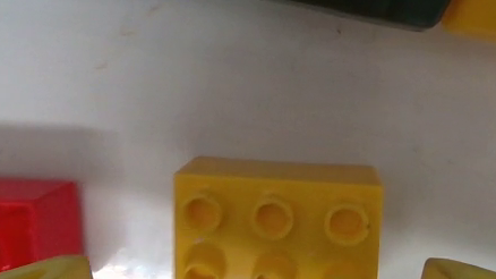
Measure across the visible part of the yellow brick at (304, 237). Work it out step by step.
Actual span: about 4.7 cm
Edge pixels: (176, 231), (378, 242)
Span in the image = sqrt((378 - 176)^2 + (242 - 231)^2) = 202 px
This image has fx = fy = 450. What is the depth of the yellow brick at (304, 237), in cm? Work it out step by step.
Depth = focal length * actual span / span in the image = 450 * 4.7 / 202 = 10.5 cm
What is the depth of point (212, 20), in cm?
11.8
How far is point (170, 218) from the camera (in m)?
0.126
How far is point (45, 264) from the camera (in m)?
0.085
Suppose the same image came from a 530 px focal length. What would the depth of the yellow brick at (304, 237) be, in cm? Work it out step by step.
Depth = focal length * actual span / span in the image = 530 * 4.7 / 202 = 12.3 cm
